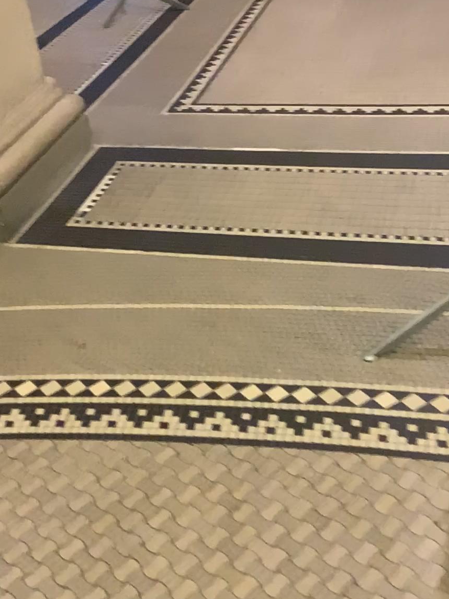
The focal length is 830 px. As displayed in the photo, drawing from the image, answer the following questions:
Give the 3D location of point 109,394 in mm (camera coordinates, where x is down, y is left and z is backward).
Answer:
(223, 274, -1994)

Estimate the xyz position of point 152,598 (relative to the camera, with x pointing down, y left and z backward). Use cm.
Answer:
(54, 13, -152)

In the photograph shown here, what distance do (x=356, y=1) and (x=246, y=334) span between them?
3.01 meters

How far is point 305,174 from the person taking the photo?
2860 millimetres

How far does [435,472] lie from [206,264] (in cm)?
99

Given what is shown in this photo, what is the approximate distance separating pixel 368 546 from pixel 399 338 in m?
0.62

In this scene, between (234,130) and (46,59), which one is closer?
(234,130)

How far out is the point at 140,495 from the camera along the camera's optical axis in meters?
1.73

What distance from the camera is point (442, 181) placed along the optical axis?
8.88ft

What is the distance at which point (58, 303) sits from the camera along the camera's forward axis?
234 cm

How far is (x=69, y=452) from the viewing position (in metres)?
1.85

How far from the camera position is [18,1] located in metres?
2.78

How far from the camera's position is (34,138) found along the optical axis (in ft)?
9.34

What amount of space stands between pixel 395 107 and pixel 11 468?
2124 millimetres

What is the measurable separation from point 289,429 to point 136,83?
7.66ft

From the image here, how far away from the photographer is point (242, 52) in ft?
13.0

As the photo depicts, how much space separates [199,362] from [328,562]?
66 cm

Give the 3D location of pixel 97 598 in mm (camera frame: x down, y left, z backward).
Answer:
(539, 230, -1533)

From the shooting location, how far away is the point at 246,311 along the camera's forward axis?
2.22m
